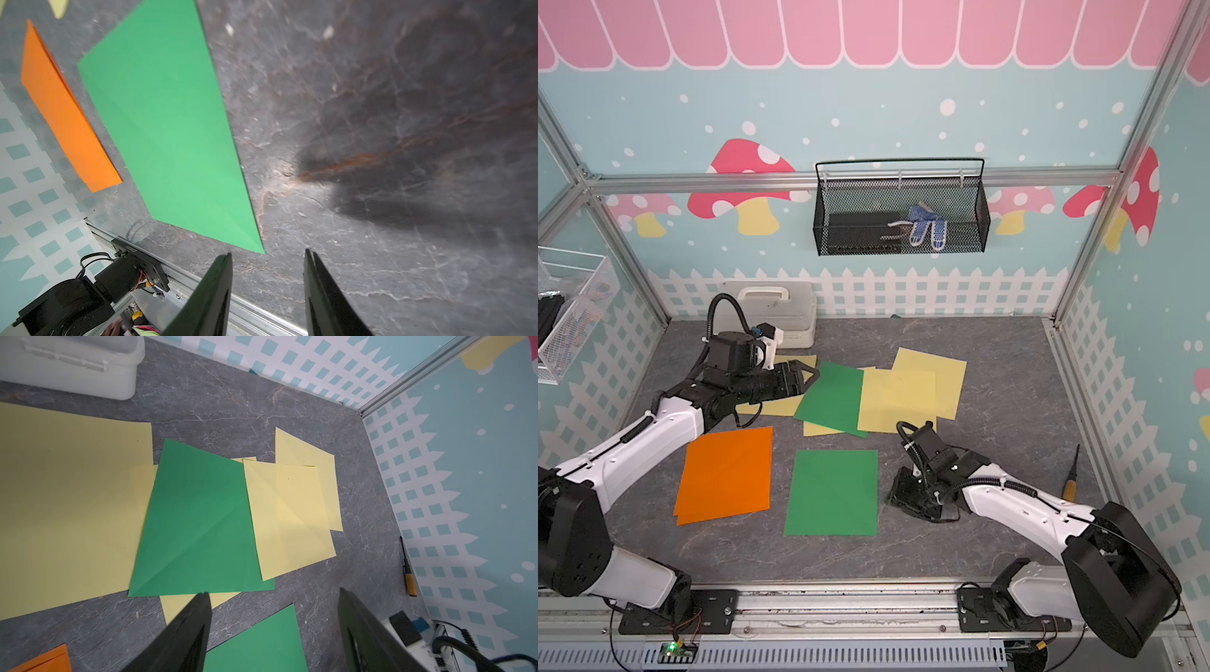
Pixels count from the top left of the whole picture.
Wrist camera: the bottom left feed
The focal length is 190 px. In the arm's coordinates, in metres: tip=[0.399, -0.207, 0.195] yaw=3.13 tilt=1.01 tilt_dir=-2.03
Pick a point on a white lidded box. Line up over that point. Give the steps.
White lidded box: at (73, 364)
Spot straight below the gripper: (191, 593)
Offset right in the image ≈ -0.150 m
Offset up in the image ≈ 0.188 m
Image right, in the arm's axes = (cos(yaw), sin(yaw)) = (cos(3.13), sin(3.13)) = (-1.000, 0.012)
Image up, in the arm's axes = (-sin(yaw), cos(yaw)) = (-0.012, -1.000)
Move = offset right · image right + offset up · image up = -0.150 · (-1.000, 0.012) + 0.188 · (-0.012, -1.000) = (0.148, -0.190) m
New position = tip + move = (0.399, -0.207) + (0.148, -0.190) = (0.547, -0.397) m
Length of the move = √(0.148² + (-0.190)²) = 0.241 m
Lined up before the move (within 0.02 m)? 0.241 ≥ 0.02, so no
